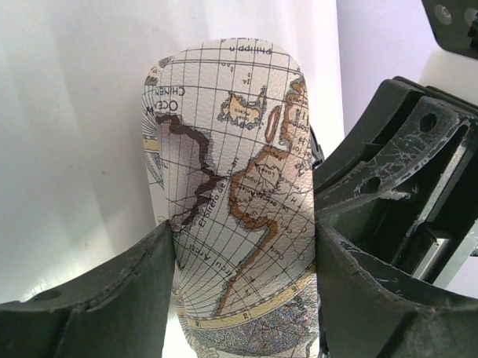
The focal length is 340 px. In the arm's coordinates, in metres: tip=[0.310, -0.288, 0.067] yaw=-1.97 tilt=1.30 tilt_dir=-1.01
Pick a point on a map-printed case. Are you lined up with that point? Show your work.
Map-printed case: at (229, 141)
Spot straight below the gripper: (245, 230)
Error right in the picture ≈ -0.026 m
Error up in the picture ≈ 0.036 m
Picture right, in the arm's axes = (cos(yaw), sin(yaw)) = (cos(-1.97), sin(-1.97)) = (-0.389, -0.921)
Picture up, in the arm's axes = (-sin(yaw), cos(yaw)) = (0.921, -0.389)
Move = error right × picture right + error up × picture up = -0.026 × (-0.389, -0.921) + 0.036 × (0.921, -0.389) = (0.043, 0.010) m
Goal = tip + move = (0.310, -0.288) + (0.043, 0.010) = (0.353, -0.278) m
Distance to move = √(0.043² + 0.010²) = 0.044 m
Lined up (within 0.02 m)? 0.044 ≥ 0.02, so no
